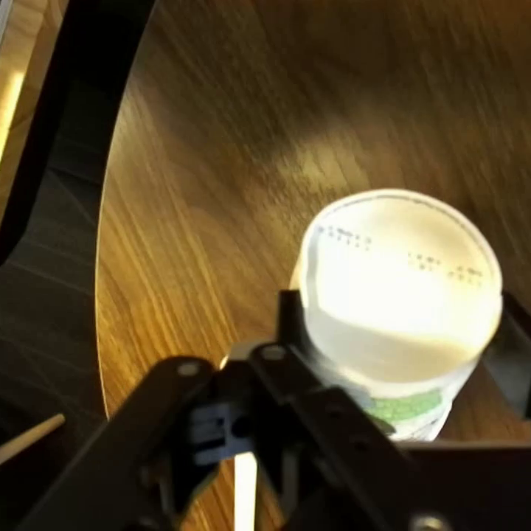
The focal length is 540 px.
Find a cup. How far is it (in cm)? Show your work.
Position in the image: (396, 275)
Opposite edges: (300, 255), (479, 355)
Span in the image = sqrt((479 - 300)^2 + (355 - 255)^2) = 205 px
Physical span ≈ 5.6 cm
Depth = focal length * physical span / span in the image = 540 * 5.6 / 205 = 14.8 cm
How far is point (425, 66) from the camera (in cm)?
26.0
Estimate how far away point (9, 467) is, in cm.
168.5
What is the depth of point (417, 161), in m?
0.267
